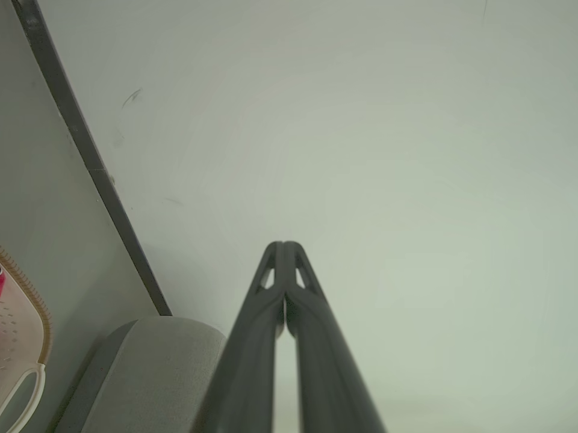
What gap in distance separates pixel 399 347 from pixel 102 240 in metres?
1.045

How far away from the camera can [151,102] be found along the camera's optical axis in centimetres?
63.1

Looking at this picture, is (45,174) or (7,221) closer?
(7,221)

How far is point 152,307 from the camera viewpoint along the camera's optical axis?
1012 mm

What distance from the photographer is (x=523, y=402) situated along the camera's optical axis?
109.6 cm

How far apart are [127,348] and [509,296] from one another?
1054 millimetres

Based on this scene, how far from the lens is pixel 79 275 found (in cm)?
71.9

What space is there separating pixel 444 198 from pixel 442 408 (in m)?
0.975

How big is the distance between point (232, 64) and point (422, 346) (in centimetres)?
107.4

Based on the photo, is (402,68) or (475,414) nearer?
(402,68)

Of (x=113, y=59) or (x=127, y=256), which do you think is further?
(x=127, y=256)

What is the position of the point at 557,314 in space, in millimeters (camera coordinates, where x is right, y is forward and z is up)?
(854, 877, -312)

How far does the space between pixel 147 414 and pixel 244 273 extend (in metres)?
0.421

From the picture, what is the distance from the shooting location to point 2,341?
382 mm

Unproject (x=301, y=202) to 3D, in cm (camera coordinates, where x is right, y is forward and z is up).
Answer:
(3.3, 76.3, 3.7)

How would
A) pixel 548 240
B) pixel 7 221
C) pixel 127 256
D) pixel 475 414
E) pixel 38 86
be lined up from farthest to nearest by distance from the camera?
1. pixel 475 414
2. pixel 127 256
3. pixel 548 240
4. pixel 38 86
5. pixel 7 221

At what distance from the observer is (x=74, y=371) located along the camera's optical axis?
0.677 meters

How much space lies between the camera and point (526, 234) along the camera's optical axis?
730mm

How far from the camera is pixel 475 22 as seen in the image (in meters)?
0.564

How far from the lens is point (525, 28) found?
56.8 cm

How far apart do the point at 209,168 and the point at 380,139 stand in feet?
1.351

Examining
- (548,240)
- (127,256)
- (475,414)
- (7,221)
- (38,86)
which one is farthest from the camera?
(475,414)

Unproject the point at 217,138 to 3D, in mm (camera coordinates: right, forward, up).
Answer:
(-163, 677, 179)
